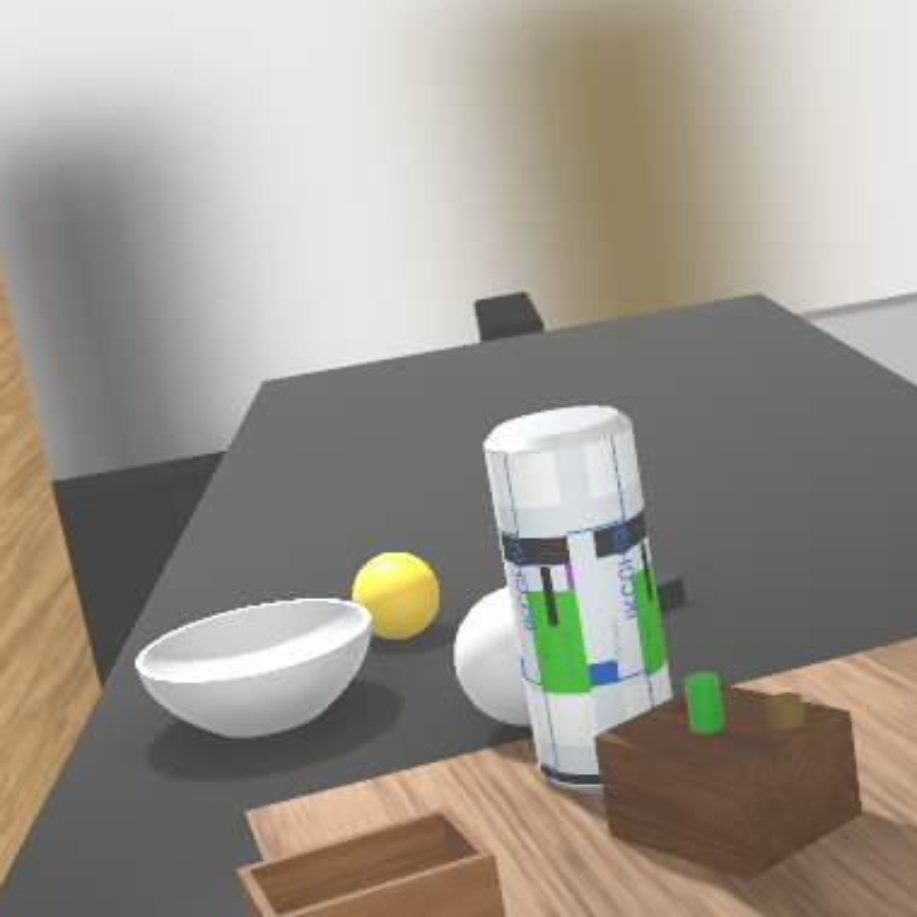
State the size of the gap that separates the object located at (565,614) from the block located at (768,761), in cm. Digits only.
1.6
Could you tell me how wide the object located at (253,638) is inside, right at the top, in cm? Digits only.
10.1
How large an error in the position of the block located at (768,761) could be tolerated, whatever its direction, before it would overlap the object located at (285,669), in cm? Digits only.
18.1
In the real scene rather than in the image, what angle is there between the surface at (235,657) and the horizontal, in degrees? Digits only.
52
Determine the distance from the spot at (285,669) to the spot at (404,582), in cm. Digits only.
12.5
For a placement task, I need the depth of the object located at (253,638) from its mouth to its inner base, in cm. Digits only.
3.3
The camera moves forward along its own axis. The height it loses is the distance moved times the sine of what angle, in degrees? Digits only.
12
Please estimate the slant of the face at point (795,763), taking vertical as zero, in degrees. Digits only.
0
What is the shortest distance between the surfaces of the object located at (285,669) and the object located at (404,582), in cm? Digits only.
3.0
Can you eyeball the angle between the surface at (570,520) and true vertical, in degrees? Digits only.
0
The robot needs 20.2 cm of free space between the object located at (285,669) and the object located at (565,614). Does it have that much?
No.
